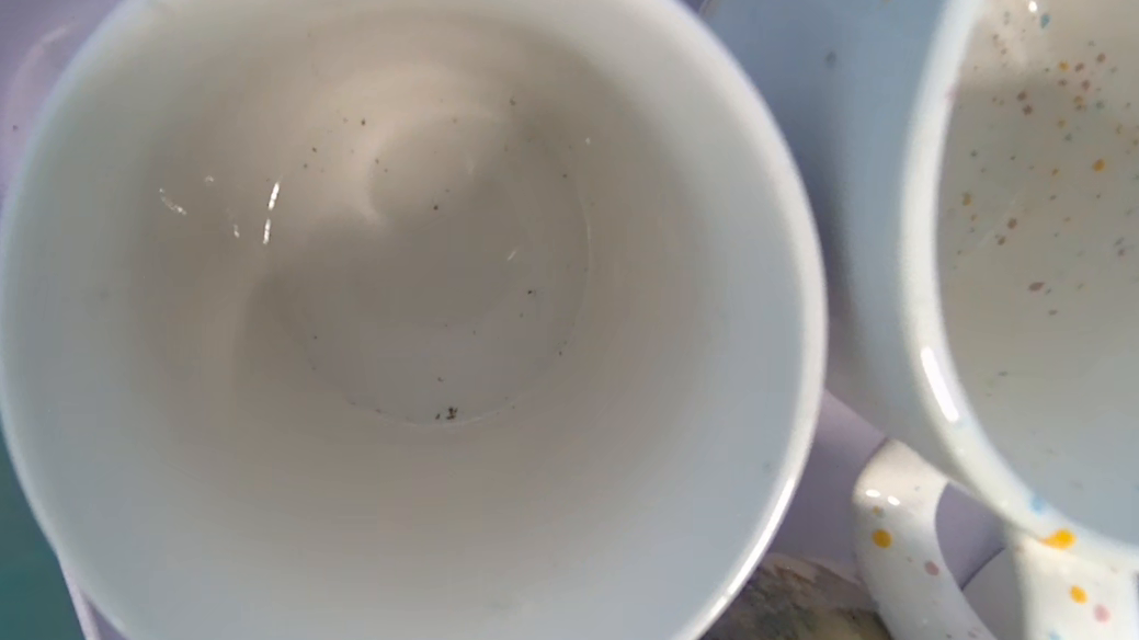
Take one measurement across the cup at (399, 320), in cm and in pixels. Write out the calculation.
Physical size ≈ 8.4 cm
Edge pixels: (24, 158), (790, 489)
Size in the image = √((790 - 24)² + (489 - 158)²) = 834 px
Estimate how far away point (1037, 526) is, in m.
0.080
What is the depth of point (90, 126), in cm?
7.4
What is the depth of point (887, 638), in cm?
13.3
